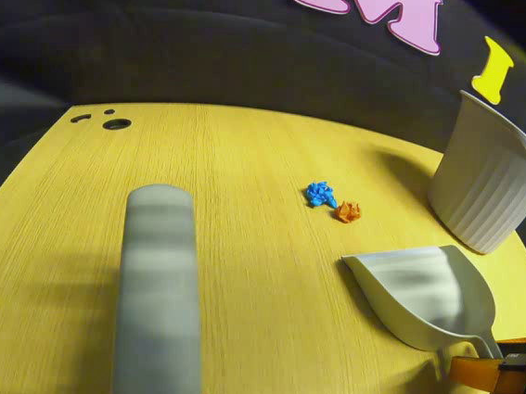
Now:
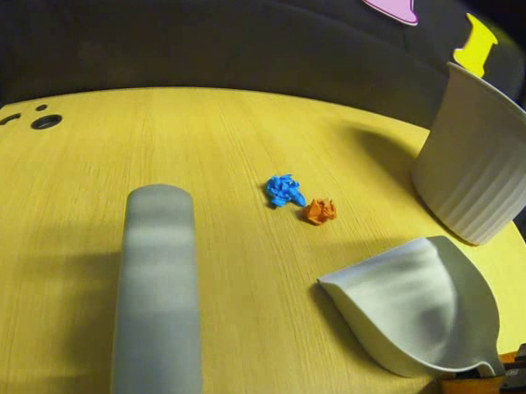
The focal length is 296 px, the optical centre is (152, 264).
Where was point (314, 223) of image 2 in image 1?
[343, 221]
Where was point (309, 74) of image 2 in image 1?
[343, 101]
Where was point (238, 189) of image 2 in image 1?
[283, 191]
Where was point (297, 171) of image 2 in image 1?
[331, 179]
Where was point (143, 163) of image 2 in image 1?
[206, 165]
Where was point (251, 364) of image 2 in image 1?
[295, 321]
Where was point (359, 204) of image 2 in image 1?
[381, 210]
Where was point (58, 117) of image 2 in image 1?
[127, 121]
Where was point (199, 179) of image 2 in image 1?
[252, 181]
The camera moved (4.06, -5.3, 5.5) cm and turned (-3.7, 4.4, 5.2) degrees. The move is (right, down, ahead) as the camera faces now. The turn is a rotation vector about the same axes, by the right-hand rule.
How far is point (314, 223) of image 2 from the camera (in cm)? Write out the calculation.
In image 1: (343, 221)
Lens distortion: too large to triangulate
Depth by eye ≈ 27.1 cm
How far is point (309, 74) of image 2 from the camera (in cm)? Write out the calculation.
In image 1: (343, 101)
Lens distortion: too large to triangulate
Depth by eye ≈ 37.6 cm
